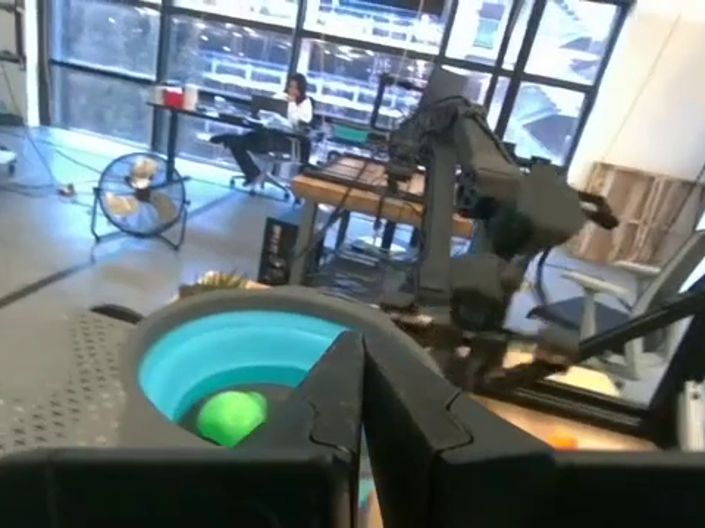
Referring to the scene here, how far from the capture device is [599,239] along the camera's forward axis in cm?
402.4

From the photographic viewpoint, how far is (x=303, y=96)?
3.862 m

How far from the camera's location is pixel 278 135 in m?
3.771

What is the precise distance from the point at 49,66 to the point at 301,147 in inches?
110.86

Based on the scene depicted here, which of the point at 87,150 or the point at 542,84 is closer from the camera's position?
the point at 542,84

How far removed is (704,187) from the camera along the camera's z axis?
3.770 metres

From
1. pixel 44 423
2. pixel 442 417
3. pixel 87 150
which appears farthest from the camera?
pixel 87 150

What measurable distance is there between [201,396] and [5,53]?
4.509 metres

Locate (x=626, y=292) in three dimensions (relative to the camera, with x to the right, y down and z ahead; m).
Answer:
(1.137, 0.120, 2.039)

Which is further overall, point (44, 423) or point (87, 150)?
point (87, 150)

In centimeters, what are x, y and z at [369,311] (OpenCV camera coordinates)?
(1.3, 3.8, 38.1)

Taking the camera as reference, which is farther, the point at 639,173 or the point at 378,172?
the point at 639,173

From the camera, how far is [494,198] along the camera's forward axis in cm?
49.6

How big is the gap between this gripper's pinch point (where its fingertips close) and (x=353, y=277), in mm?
2642

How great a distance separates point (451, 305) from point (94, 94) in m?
4.985

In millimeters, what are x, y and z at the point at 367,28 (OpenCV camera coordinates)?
(121, -1923, 3896)

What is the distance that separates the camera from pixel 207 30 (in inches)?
161.04

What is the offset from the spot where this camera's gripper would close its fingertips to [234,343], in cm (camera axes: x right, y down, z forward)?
(-9.5, 4.2, 25.2)

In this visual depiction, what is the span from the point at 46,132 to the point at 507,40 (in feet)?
14.142

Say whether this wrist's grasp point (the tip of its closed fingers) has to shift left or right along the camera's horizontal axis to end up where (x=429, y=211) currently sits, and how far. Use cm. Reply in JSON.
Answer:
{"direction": "right", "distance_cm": 10.9}

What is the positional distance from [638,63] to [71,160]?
15.306 ft

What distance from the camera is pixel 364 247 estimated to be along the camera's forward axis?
3.096 meters

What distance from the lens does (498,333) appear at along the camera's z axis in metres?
0.445

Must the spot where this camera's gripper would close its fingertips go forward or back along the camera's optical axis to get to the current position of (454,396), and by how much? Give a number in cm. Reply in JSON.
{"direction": "back", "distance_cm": 3.7}

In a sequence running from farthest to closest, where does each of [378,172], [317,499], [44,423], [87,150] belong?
[87,150] → [378,172] → [44,423] → [317,499]

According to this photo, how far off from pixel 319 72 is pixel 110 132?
212.9 cm

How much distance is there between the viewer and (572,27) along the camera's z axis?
12.198 ft
